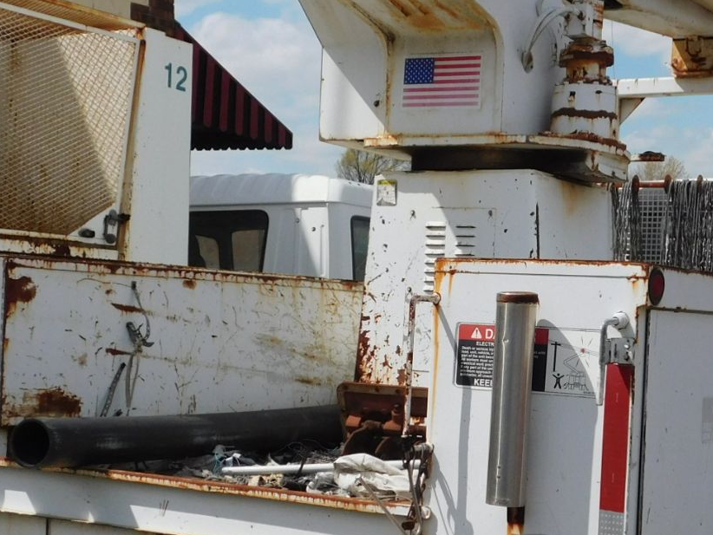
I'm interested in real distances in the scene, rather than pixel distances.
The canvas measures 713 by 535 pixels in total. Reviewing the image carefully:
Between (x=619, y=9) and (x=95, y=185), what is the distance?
2.70 metres

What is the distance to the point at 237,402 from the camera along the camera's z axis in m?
4.64

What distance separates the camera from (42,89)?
668 centimetres

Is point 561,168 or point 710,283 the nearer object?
point 710,283

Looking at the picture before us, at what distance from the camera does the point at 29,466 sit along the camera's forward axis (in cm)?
349

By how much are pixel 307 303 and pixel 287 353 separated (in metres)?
0.20

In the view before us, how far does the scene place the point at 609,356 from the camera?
270 centimetres

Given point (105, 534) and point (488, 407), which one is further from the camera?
point (105, 534)

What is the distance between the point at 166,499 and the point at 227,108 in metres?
8.76

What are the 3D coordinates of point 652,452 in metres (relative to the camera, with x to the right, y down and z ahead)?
(0.60, 0.38, 2.73)

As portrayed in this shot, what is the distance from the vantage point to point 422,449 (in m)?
2.92

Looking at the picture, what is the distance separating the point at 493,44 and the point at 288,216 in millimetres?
4827

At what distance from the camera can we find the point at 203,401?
14.8 ft

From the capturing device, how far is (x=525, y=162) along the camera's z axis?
4648 mm

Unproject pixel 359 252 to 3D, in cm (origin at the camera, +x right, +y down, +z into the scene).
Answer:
(3, -10, 925)

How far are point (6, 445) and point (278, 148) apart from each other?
9.35 metres

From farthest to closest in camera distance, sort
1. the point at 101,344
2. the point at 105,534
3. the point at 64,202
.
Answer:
the point at 64,202, the point at 101,344, the point at 105,534

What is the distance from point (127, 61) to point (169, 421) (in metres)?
3.14

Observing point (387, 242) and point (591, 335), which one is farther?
point (387, 242)

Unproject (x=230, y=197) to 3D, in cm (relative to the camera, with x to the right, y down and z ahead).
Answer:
(-85, -48, 954)

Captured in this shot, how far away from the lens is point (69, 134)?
675cm

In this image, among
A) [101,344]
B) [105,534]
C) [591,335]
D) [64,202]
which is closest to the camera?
[591,335]

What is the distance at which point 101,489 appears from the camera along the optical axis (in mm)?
3439
